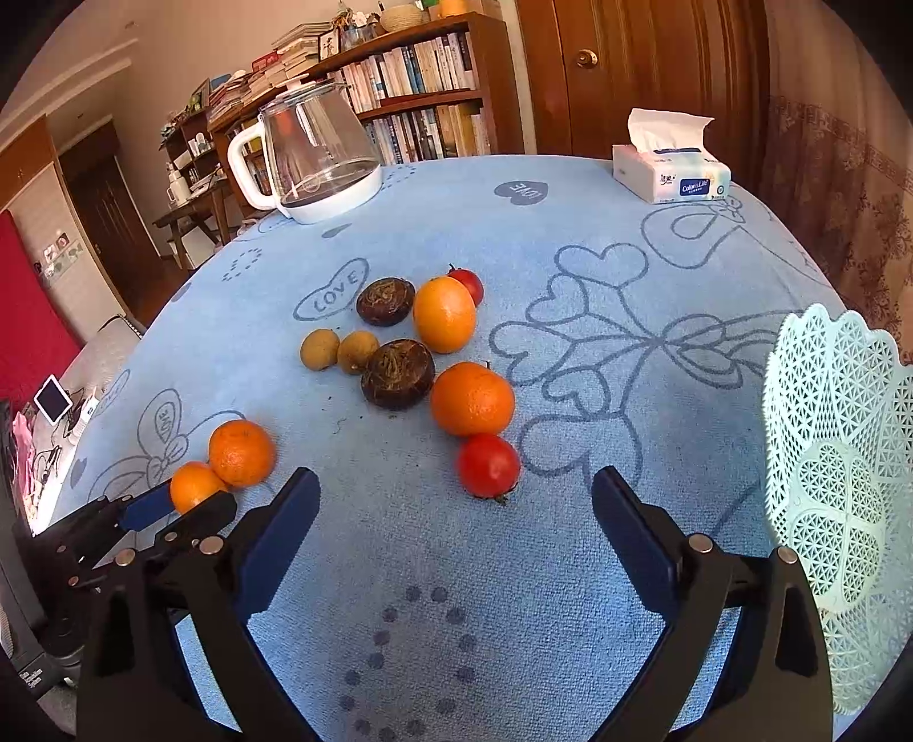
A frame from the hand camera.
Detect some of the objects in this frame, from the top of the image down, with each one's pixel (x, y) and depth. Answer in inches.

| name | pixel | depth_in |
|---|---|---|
| book | [444, 121] | 36.5 |
| glass kettle | [322, 162] | 14.6 |
| tissue box | [685, 174] | 10.7 |
| red tomato | [470, 279] | 8.9 |
| dark brown mushroom | [386, 302] | 9.1 |
| orange fruit | [444, 313] | 7.6 |
| small brown longan | [319, 351] | 8.4 |
| small brown longan | [355, 351] | 8.0 |
| dark brown mushroom | [400, 372] | 7.2 |
| orange fruit | [468, 398] | 6.0 |
| orange fruit | [241, 453] | 6.2 |
| red tomato | [488, 466] | 5.5 |

